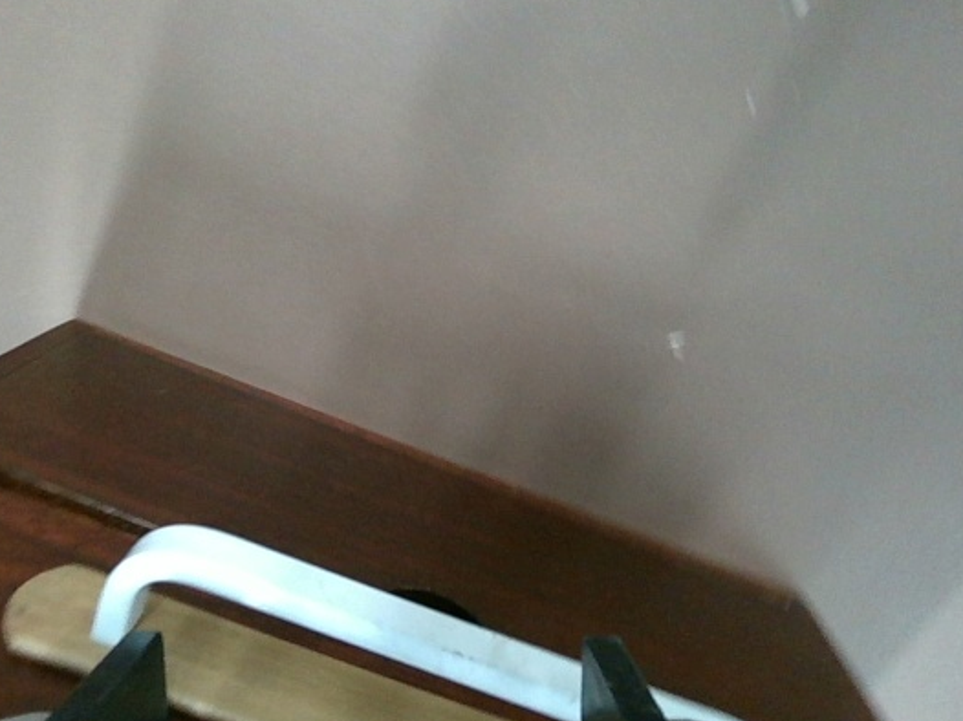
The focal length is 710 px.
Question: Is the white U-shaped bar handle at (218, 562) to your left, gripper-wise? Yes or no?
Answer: Yes

